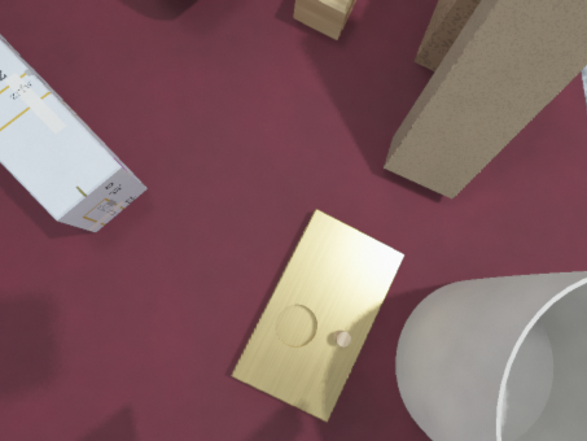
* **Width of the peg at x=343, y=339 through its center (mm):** 7
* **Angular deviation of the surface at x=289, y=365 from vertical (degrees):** 90
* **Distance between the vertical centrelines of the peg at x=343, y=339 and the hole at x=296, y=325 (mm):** 23
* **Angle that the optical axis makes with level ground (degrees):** 81
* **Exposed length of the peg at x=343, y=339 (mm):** 9
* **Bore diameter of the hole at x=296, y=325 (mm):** 21
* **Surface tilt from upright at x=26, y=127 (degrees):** 90
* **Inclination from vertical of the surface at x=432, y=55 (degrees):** 0
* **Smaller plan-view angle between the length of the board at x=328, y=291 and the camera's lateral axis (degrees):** 63
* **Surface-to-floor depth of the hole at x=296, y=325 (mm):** 5
